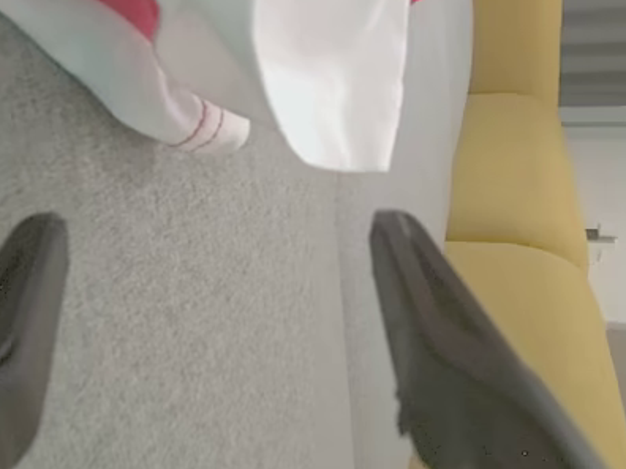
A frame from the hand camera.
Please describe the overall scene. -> Two dark gripper fingers extend over a light grey, textured surface. Soft white material with red areas lies at the top of the view, and part of it has thin red stripes near its end. Yellow, cushion-like padded sections run along the right side, with a pale wall beyond them.
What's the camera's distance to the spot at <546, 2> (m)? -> approx. 2.75 m
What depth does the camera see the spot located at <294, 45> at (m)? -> approx. 0.13 m
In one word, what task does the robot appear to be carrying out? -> Tidying
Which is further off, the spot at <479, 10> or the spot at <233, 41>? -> the spot at <479, 10>
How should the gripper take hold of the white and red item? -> Pinch a loose fold gently.
